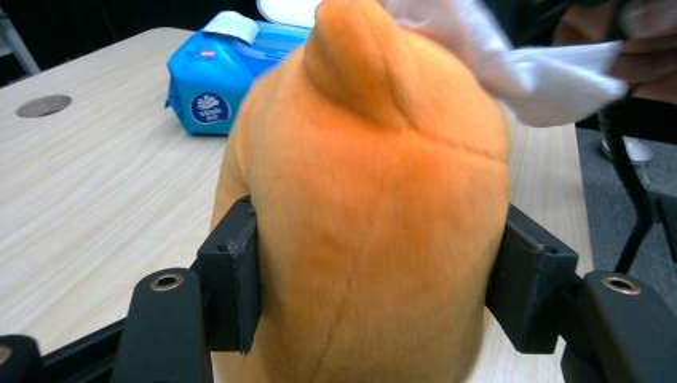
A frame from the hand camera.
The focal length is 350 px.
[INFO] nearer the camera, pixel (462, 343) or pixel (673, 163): pixel (462, 343)
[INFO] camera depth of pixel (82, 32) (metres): 1.810
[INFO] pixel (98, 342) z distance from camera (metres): 0.062
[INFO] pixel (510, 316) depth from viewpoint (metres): 0.078
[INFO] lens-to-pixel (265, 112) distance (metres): 0.083
